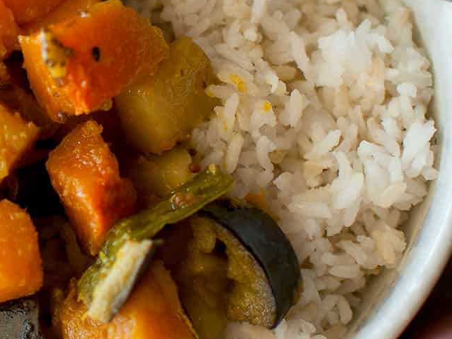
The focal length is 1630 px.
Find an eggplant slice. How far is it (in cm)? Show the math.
Position in the image: (252, 261)
Edge pixels: (223, 199), (280, 319)
Span in the image = sqrt((280 - 223)**2 + (319 - 199)**2) = 133 px
Actual span ~ 2.8 cm
Distance = focal length * actual span / span in the image = 1630 * 2.8 / 133 = 34.3 cm
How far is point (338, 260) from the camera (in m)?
0.356
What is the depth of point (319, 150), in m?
0.358
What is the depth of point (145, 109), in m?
0.348
